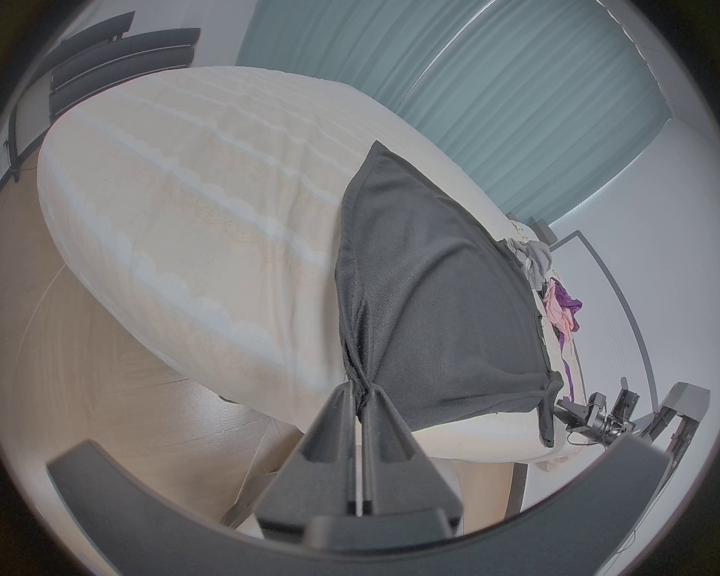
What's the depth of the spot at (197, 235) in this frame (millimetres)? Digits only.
104
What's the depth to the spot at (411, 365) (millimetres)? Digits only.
142
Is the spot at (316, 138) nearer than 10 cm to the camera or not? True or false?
False.
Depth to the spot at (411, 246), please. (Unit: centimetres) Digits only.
20.7
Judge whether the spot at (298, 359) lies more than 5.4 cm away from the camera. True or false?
True.
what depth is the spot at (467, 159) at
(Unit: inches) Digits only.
49.3
